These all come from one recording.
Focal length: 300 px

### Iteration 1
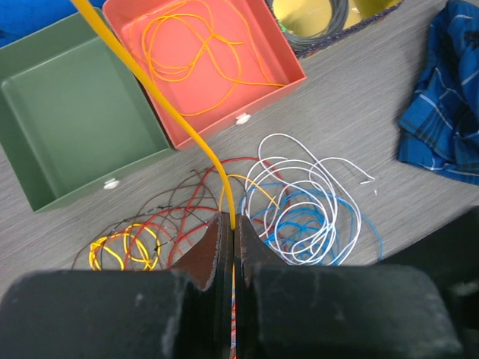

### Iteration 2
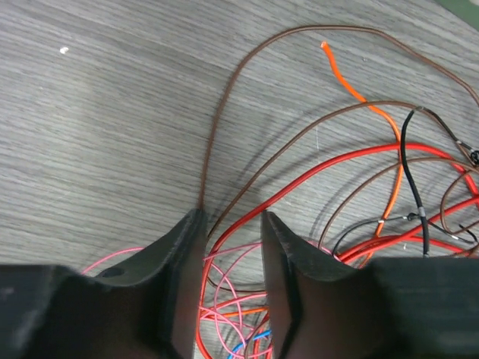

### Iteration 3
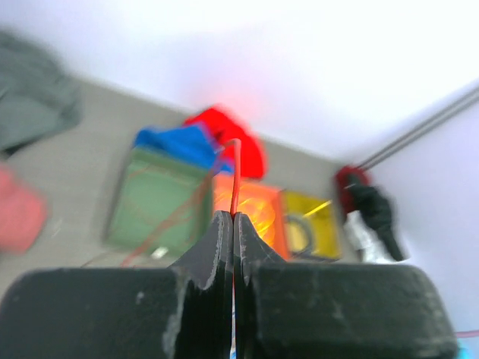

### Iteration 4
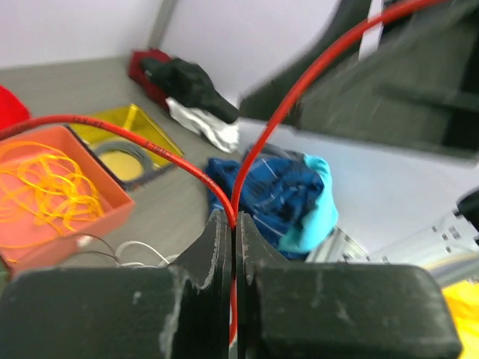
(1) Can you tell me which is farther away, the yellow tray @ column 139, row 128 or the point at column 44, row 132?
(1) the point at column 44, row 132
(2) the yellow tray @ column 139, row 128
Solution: 2
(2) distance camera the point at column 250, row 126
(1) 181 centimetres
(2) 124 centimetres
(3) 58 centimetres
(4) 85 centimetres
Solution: 4
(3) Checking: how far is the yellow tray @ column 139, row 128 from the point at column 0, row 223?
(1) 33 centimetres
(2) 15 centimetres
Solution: 1
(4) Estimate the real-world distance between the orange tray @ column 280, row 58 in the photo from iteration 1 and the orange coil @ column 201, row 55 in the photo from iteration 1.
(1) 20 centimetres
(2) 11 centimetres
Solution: 2
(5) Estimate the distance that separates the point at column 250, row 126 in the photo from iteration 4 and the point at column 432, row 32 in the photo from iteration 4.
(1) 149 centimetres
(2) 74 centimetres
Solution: 2
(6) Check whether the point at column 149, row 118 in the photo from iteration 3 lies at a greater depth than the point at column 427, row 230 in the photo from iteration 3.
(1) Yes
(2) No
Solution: 2
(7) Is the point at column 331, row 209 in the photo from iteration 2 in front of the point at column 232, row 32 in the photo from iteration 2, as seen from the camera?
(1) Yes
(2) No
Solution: 2
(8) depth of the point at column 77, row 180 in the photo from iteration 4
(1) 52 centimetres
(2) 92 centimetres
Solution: 1
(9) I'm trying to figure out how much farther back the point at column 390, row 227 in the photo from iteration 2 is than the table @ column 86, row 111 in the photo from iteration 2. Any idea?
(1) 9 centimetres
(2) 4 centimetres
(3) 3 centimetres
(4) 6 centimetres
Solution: 2
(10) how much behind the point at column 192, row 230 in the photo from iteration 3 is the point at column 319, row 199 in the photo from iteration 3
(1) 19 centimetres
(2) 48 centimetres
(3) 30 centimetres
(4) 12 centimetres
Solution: 1
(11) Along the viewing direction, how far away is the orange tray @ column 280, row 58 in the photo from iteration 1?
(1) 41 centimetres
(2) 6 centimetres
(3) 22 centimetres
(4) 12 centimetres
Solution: 1
